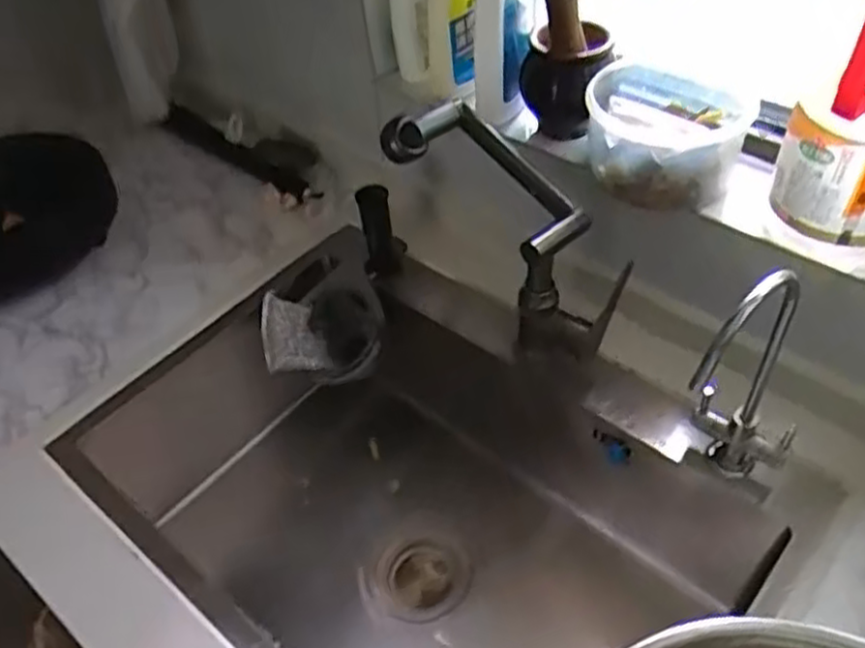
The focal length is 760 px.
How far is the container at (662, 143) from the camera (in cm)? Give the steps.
Endpoints: (585, 103), (760, 104)
True span: about 16.2 cm
Apparent span = sqrt((760 - 585)^2 + (104 - 103)^2) = 175 px
Depth = focal length * true span / apparent span = 760 * 16.2 / 175 = 70.4 cm
